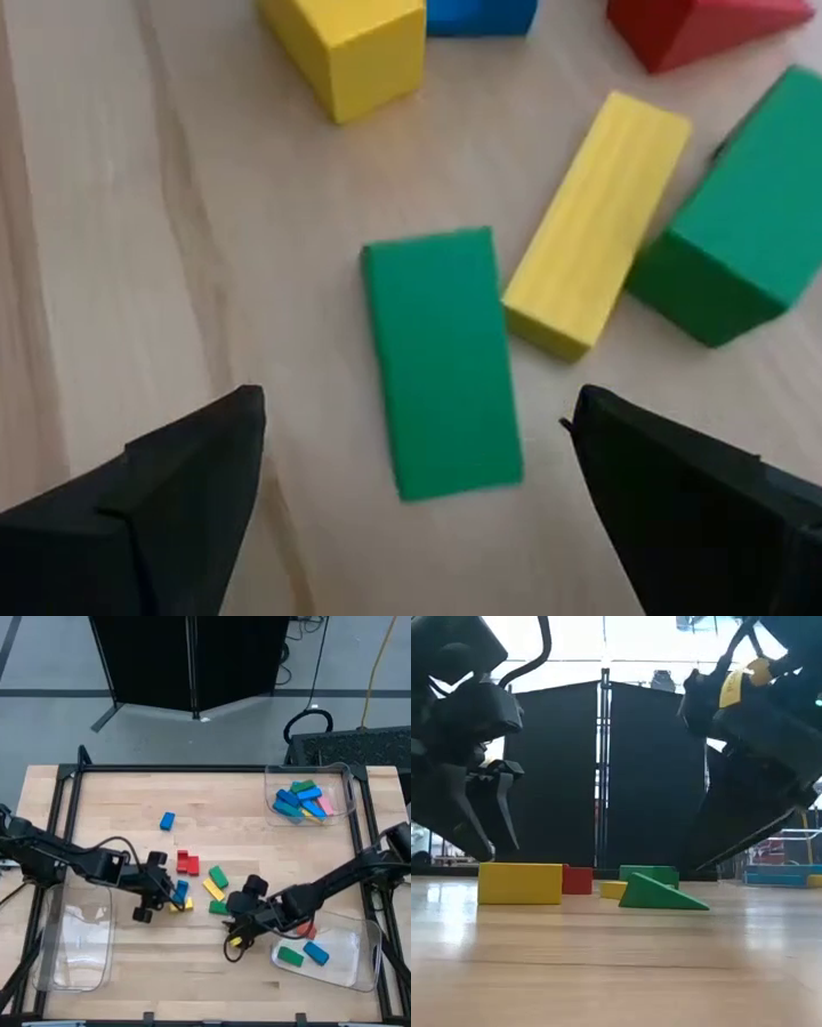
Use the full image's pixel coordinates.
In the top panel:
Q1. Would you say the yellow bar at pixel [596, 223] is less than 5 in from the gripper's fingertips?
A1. yes

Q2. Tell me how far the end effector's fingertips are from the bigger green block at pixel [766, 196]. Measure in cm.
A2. approx 8.9 cm

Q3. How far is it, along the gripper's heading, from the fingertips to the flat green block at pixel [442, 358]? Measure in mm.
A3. 20 mm.

